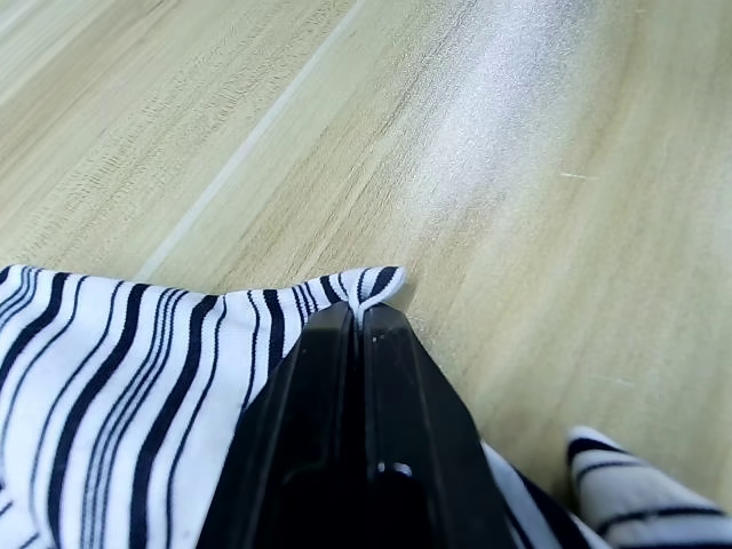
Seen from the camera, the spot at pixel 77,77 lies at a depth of 18.1 centimetres.
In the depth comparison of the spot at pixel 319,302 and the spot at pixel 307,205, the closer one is the spot at pixel 319,302.
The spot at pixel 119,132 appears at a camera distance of 15.8 centimetres.
